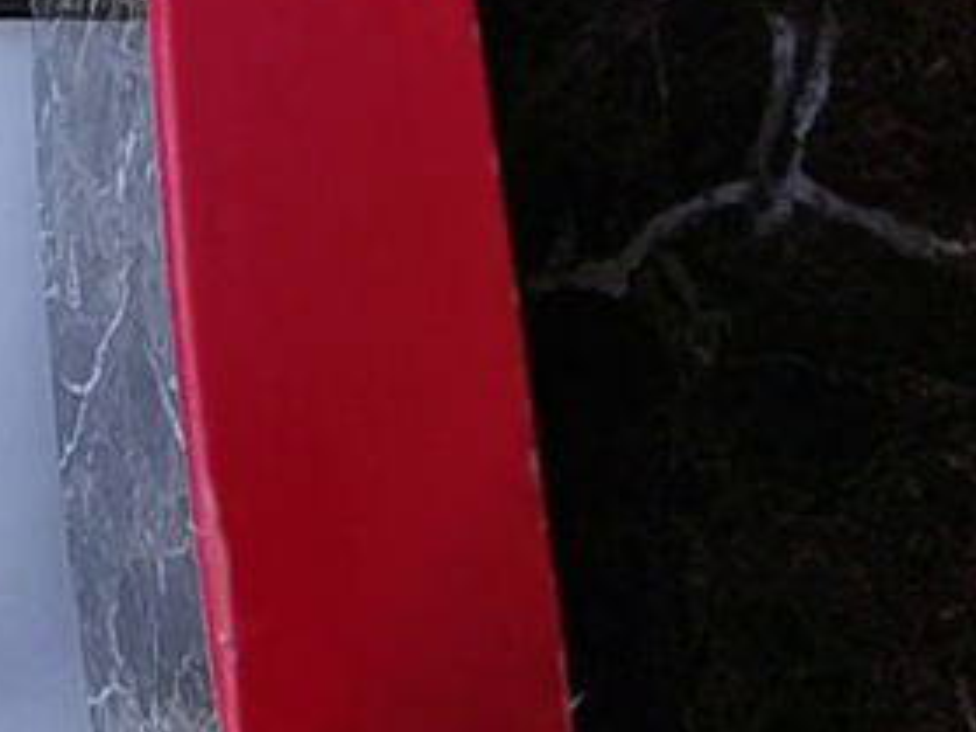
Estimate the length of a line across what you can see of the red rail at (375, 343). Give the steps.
Actual span ≈ 2.3 cm
Opposite edges: (178, 369), (518, 325)
Apparent span = sqrt((518 - 178)^2 + (369 - 325)^2) = 343 px
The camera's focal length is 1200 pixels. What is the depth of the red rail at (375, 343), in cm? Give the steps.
Distance = focal length * actual span / apparent span = 1200 * 2.3 / 343 = 8.0 cm
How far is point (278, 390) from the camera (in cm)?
7.7
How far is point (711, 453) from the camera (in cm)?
18.3
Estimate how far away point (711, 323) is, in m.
0.18
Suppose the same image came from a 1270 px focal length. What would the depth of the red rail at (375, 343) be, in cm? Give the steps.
Distance = focal length * actual span / apparent span = 1270 * 2.3 / 343 = 8.5 cm
